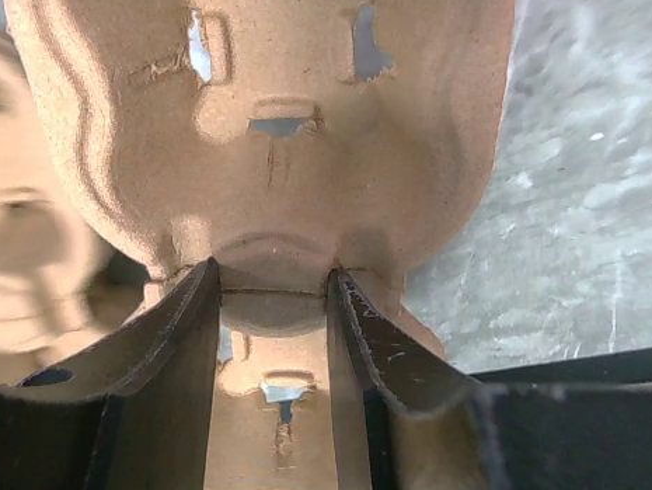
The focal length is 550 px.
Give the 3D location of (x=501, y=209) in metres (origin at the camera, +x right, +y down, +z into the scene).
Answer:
(0.079, -0.016, 0.253)

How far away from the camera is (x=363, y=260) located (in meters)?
0.145

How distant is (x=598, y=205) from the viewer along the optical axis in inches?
9.87

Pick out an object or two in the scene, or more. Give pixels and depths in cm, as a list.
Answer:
- brown pulp cup carrier [260,56]: 15.0 cm

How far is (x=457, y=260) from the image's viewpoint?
265 mm

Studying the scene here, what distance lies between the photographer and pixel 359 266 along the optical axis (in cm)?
14.7

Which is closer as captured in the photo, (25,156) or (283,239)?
(283,239)

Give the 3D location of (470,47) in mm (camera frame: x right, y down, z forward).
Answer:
(29, -40, 111)

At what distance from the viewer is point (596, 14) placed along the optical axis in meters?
0.213

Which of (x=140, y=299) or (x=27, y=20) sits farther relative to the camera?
(x=140, y=299)

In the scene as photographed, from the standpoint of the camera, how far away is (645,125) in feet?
0.767

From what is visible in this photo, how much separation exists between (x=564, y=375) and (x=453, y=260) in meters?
0.094

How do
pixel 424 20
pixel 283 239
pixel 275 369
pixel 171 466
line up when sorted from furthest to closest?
pixel 275 369 > pixel 283 239 > pixel 424 20 > pixel 171 466

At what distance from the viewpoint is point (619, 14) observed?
0.213 meters

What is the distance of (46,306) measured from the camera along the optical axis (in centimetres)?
21.5

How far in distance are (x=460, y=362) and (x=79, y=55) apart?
24.0cm

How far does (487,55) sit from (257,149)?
70 millimetres

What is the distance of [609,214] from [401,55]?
0.550 feet
